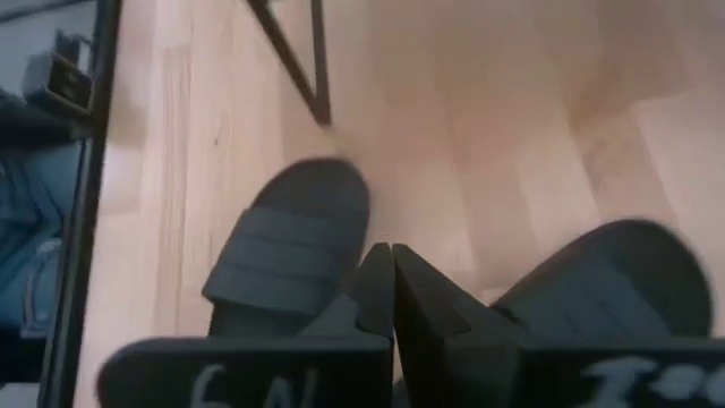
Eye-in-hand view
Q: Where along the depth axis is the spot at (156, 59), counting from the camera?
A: 38.6 centimeters.
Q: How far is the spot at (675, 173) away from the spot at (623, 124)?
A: 4.9 centimeters.
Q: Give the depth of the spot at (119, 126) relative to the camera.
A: 36.9 centimeters.
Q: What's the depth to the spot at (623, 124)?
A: 27.2 centimeters.
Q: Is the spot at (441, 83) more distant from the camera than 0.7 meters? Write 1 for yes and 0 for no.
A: 0
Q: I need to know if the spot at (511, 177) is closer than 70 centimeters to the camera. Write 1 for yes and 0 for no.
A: 1
